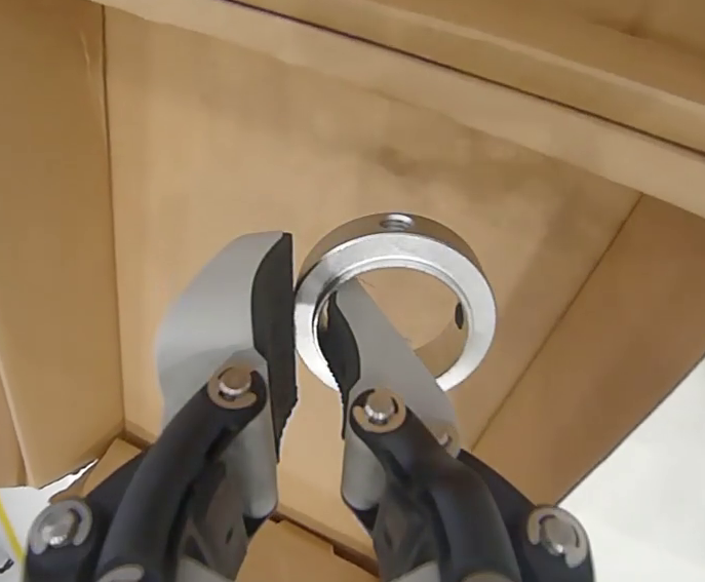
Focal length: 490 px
Point [68, 23] and point [29, 434] differ in depth, and the closer of them is point [68, 23].
Of point [626, 238] and point [557, 325], the more distant from the viewpoint is point [557, 325].
Point [127, 57] sits 7.3 inches from the camera.
The camera is separated from point [177, 81] by 7.2 inches.
